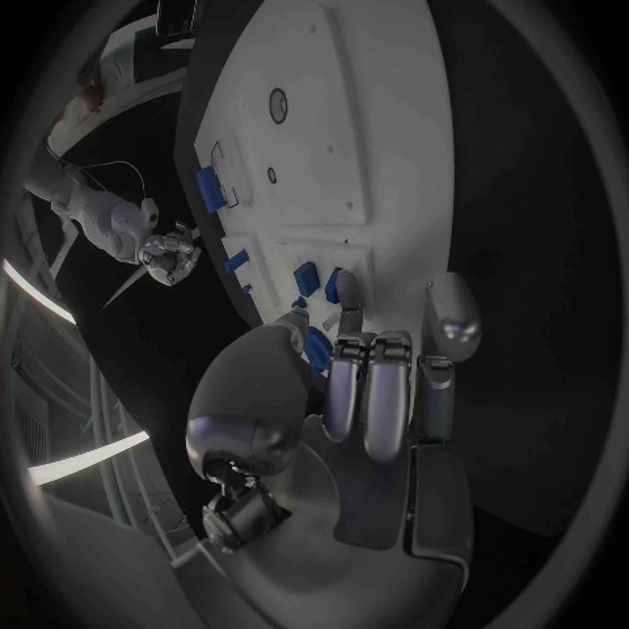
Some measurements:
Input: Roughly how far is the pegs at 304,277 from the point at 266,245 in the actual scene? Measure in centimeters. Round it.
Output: Roughly 11 cm.
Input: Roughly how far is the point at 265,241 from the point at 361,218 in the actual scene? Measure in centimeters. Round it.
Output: Roughly 17 cm.
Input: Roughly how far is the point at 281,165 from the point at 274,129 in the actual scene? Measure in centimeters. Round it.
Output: Roughly 3 cm.
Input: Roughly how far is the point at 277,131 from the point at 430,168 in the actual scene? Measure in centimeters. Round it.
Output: Roughly 11 cm.
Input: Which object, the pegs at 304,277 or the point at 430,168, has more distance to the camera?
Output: The pegs at 304,277 sit farther back.
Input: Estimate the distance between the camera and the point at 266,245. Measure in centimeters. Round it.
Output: It's about 24 cm away.
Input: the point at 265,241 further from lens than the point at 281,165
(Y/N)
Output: Y.
